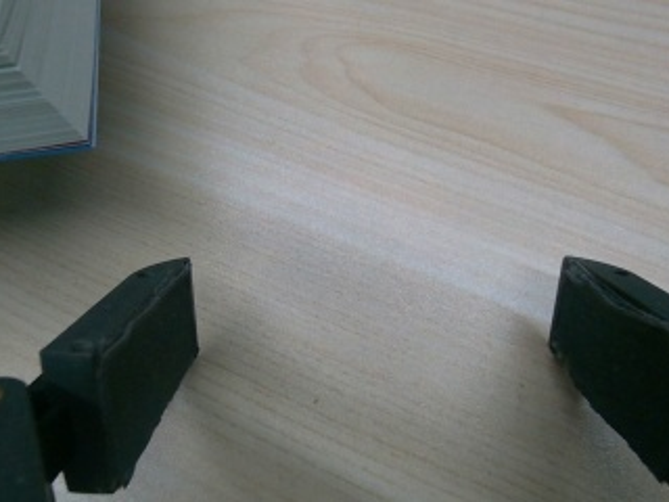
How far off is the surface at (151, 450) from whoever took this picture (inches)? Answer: ~3.7 in
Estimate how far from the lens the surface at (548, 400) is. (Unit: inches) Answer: ~3.8 in
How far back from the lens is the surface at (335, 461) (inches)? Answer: ~3.6 in
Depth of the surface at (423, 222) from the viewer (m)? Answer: ~0.119 m
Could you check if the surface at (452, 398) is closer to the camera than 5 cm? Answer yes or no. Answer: no
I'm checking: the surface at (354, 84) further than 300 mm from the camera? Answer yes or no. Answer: no
